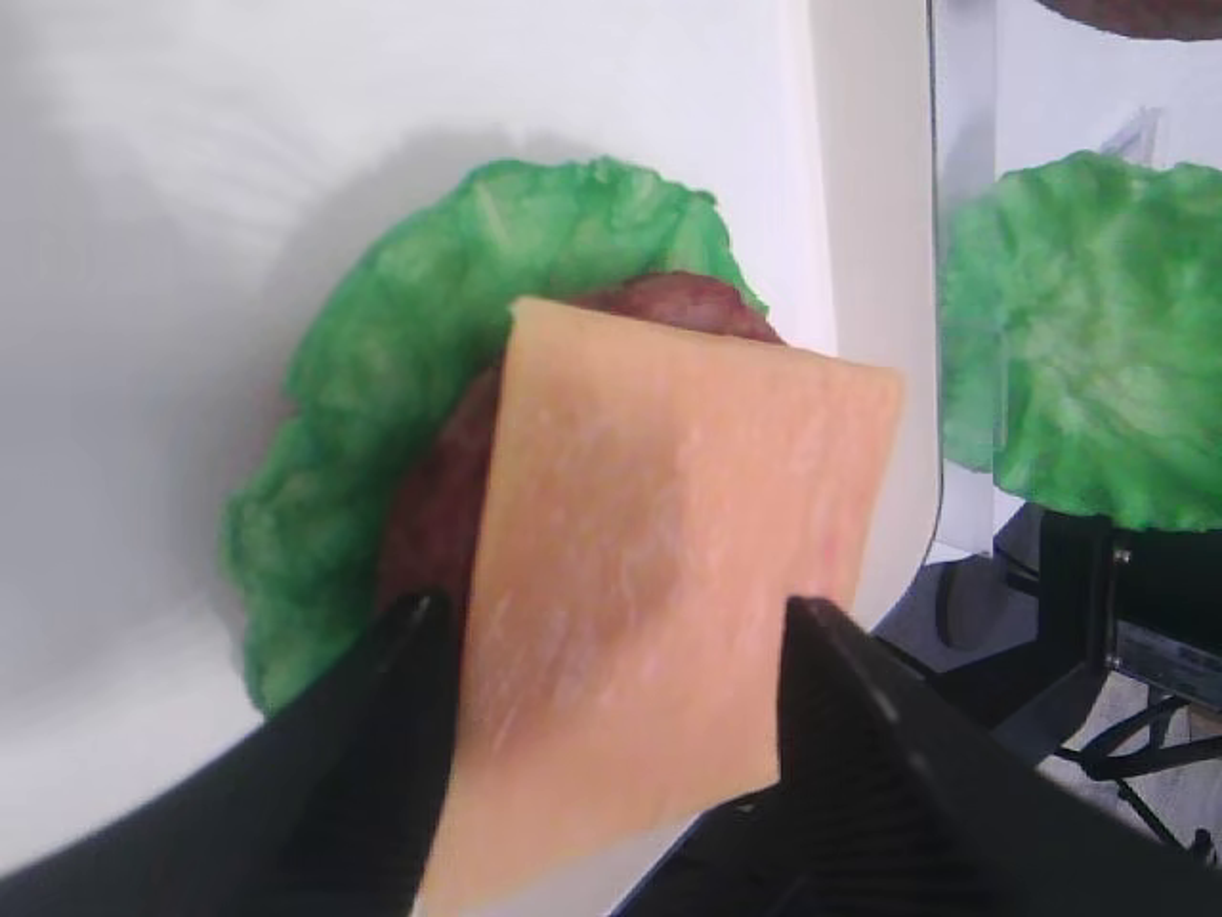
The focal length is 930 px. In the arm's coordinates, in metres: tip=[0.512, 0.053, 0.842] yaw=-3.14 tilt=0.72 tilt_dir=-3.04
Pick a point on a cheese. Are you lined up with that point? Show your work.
Cheese: at (671, 574)
Where the gripper would land if lowered vertically: (570, 602)
Gap right in the picture: about 0.017 m
Gap up in the picture: about -0.001 m
Picture right, in the arm's axes = (cos(yaw), sin(yaw)) = (cos(-3.14), sin(-3.14)) = (-1.000, -0.002)
Picture up, in the arm's axes = (-sin(yaw), cos(yaw)) = (0.002, -1.000)
Move = gap right * picture right + gap up * picture up = 0.017 * (-1.000, -0.002) + (-0.001) * (0.002, -1.000) = (-0.017, 0.001) m
New position = tip + move = (0.512, 0.053) + (-0.017, 0.001) = (0.495, 0.054) m
Length of the move = sqrt((-0.017)^2 + 0.001^2) = 0.017 m
Lined up (within 0.02 m)? 0.017 < 0.02, so yes
